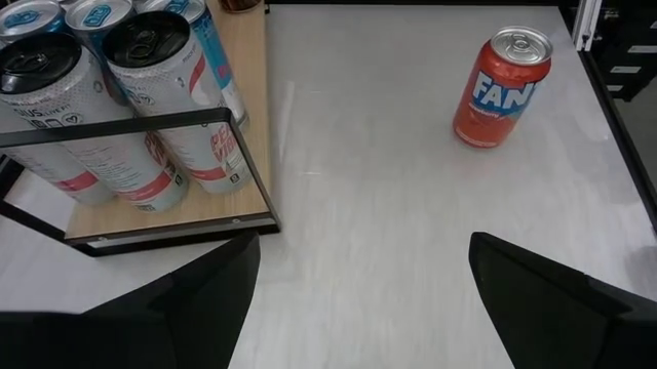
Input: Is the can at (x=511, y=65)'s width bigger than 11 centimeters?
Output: no
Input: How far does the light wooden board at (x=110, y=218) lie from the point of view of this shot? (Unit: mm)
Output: The depth is 312 millimeters.
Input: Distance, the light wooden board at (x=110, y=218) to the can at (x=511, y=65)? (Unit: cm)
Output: About 39.7 centimeters.
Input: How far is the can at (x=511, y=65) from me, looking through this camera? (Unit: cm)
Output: Close to 29.5 centimeters.
